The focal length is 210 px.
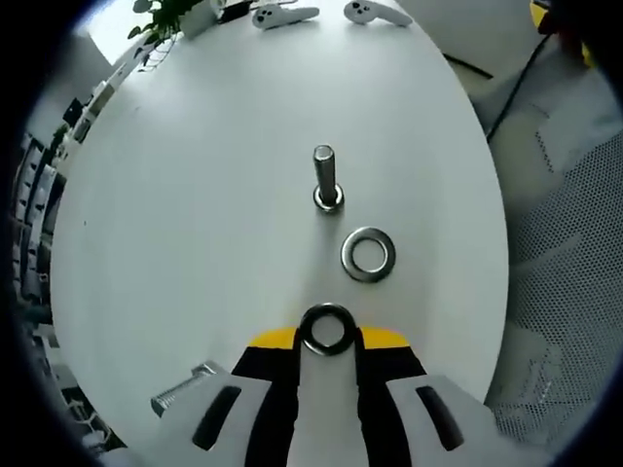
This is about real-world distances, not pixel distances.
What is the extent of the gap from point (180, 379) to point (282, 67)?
359mm

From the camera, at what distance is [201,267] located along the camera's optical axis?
14.1 cm

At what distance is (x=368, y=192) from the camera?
0.476 feet

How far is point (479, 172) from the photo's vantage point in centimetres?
14.4

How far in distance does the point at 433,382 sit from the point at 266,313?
11.2 cm

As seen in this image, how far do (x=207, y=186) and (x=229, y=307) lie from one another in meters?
0.104

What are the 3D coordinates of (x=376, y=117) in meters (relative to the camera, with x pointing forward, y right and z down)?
(0.160, 0.047, -0.109)

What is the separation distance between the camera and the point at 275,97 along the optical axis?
0.570 ft

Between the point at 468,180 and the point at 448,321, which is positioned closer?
the point at 448,321

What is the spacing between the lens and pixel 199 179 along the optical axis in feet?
0.519

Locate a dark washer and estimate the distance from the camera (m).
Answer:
(327, 328), 0.128 m

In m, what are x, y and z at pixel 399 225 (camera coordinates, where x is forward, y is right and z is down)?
(0.139, 0.053, -0.008)

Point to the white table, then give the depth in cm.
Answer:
(195, 214), 15.1 cm

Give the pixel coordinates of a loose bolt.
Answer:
[168, 397]

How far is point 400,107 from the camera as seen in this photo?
162 mm

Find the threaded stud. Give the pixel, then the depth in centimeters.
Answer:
(325, 175), 9.7 centimeters

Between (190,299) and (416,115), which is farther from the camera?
(416,115)

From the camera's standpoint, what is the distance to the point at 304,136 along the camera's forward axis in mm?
159

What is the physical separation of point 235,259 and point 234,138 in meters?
0.113

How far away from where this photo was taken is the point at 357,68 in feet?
0.590
